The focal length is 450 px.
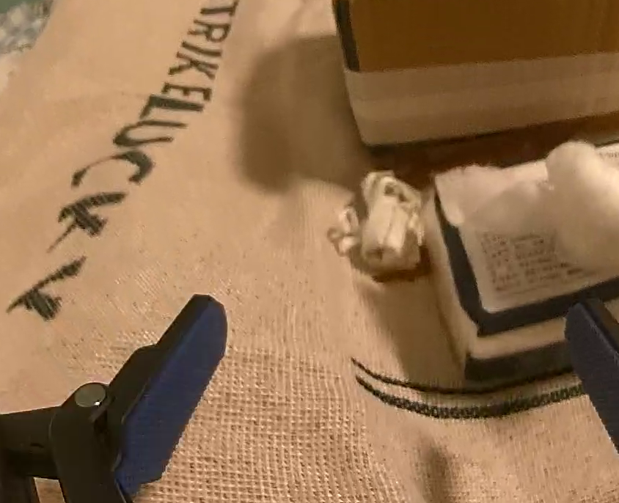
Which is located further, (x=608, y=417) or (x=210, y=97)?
(x=210, y=97)

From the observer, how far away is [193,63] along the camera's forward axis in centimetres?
36.4

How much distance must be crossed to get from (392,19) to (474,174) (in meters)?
0.08

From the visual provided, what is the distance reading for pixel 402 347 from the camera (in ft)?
0.58

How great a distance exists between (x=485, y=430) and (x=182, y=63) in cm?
35.7

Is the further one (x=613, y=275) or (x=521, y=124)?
(x=521, y=124)

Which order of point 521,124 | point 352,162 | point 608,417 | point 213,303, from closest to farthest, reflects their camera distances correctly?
point 608,417, point 213,303, point 521,124, point 352,162

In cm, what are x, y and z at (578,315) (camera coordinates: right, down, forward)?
(6.4, 1.8, 9.6)

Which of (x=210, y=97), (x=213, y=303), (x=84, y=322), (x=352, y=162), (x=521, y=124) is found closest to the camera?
(x=213, y=303)

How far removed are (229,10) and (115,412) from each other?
17.35 inches

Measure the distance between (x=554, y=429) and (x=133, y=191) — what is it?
0.21 meters

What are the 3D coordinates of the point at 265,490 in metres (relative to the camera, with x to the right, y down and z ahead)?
(-0.014, 0.064, 0.109)

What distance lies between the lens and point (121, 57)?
0.33 meters

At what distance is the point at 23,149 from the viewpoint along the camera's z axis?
0.788ft

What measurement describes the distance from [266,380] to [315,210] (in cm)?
10.8

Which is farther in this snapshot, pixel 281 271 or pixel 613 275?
pixel 281 271

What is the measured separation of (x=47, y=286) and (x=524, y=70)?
23.9cm

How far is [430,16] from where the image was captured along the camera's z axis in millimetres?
176

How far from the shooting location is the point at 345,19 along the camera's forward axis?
184mm

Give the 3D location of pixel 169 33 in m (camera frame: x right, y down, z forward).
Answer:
(-0.142, -0.200, 0.384)

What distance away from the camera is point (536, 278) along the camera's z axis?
0.14 m

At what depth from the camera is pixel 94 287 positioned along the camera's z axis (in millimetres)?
157

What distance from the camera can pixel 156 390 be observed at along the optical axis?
0.278ft
